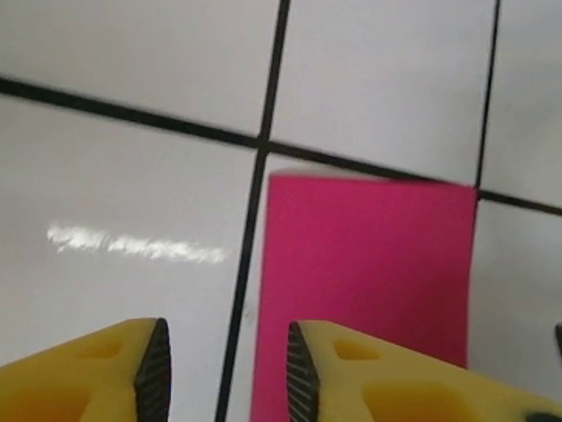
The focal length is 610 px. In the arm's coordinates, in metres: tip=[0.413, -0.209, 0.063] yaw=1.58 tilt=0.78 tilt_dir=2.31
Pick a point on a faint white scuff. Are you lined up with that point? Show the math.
Faint white scuff: pixel (66, 237)
Where the gripper would land if lowered vertically: (90, 284)
Error right in the picture ≈ -0.005 m
Error up in the picture ≈ 0.011 m
Picture right, in the arm's axes = (cos(yaw), sin(yaw)) = (cos(1.58), sin(1.58)) = (-0.009, 1.000)
Picture up, in the arm's axes = (-sin(yaw), cos(yaw)) = (-1.000, -0.009)
Move = error right × picture right + error up × picture up = -0.005 × (-0.009, 1.000) + 0.011 × (-1.000, -0.009) = (-0.011, -0.005) m
New position = tip + move = (0.413, -0.209) + (-0.011, -0.005) = (0.402, -0.214) m
Distance to move = √((-0.011)² + (-0.005)²) = 0.012 m
Lined up (within 0.02 m)? 0.012 < 0.02, so yes
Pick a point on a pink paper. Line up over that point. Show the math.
Pink paper: pixel (368, 256)
Where the gripper would land if lowered vertically: (90, 284)
Error right in the picture ≈ 0.091 m
Error up in the picture ≈ -0.003 m
Picture right, in the arm's axes = (cos(yaw), sin(yaw)) = (cos(1.58), sin(1.58)) = (-0.009, 1.000)
Picture up, in the arm's axes = (-sin(yaw), cos(yaw)) = (-1.000, -0.009)
Move = error right × picture right + error up × picture up = 0.091 × (-0.009, 1.000) + (-0.003) × (-1.000, -0.009) = (0.002, 0.091) m
New position = tip + move = (0.413, -0.209) + (0.002, 0.091) = (0.415, -0.118) m
Distance to move = √(0.002² + 0.091²) = 0.091 m
Lined up already (within 0.02 m)? 0.091 ≥ 0.02, so no
